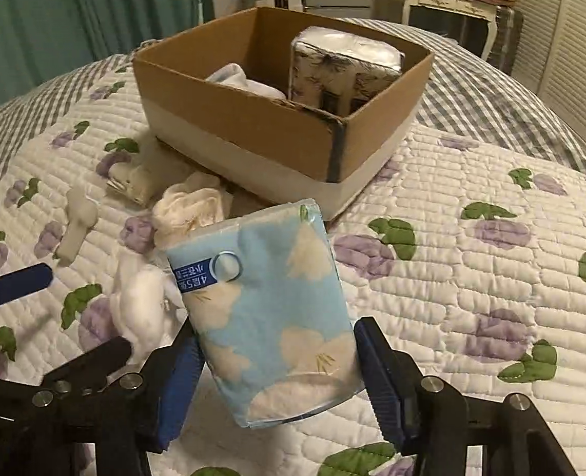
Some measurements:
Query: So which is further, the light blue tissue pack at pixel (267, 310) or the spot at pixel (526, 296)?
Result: The spot at pixel (526, 296) lies farther out.
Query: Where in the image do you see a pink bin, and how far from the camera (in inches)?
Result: No pink bin in view, so I can't say.
